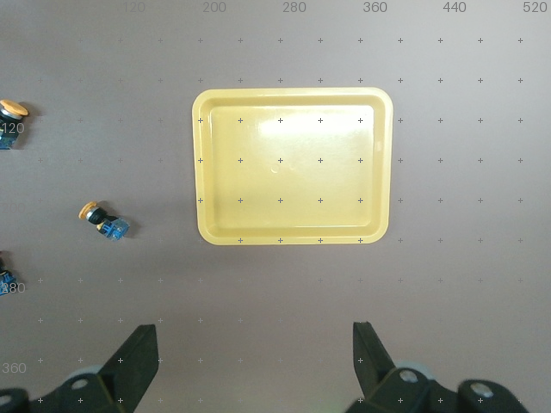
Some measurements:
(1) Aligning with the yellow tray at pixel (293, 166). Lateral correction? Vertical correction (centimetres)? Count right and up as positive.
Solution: (4.3, 8.3)
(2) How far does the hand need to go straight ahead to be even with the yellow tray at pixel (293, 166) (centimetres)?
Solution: 43.9
